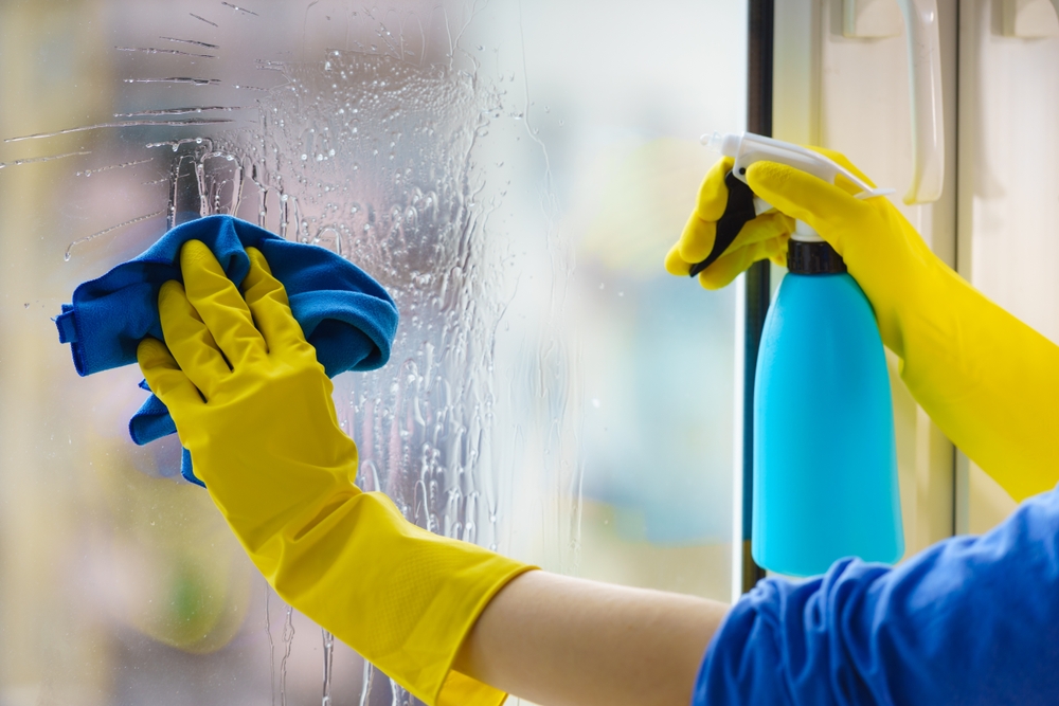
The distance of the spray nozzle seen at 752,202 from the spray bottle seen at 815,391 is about 0.126 m.
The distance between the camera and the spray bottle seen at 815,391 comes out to 0.666 m.
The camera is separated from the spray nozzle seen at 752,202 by 0.691 m.
